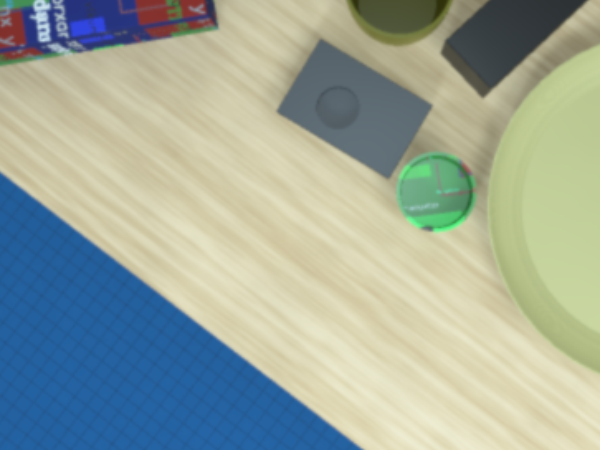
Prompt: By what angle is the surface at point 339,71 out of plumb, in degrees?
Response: 90

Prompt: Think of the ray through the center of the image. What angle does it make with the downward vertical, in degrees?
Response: 4

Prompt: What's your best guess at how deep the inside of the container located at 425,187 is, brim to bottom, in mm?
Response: 21

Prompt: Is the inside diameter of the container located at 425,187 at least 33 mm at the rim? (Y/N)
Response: Y

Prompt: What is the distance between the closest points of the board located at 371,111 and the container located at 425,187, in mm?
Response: 6

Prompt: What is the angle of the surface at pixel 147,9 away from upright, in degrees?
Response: 90

